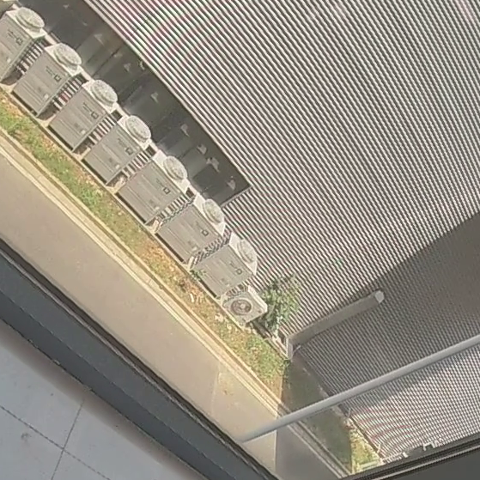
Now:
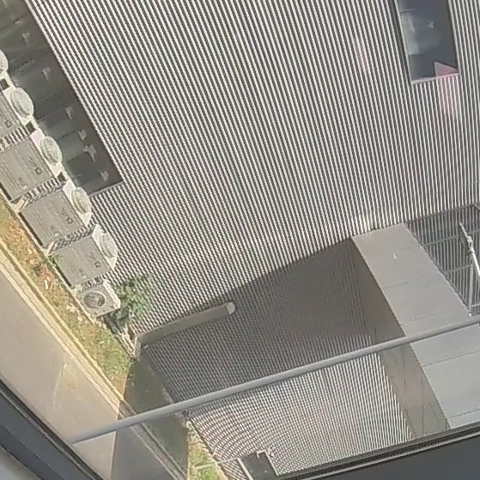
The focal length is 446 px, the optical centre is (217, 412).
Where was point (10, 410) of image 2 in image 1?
[137, 376]
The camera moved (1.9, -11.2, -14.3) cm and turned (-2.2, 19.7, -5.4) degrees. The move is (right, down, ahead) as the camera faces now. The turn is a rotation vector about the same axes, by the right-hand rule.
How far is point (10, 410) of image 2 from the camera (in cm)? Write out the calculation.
In image 1: (137, 376)
Lens distortion: too large to triangulate
Depth ≈ 81.5 cm
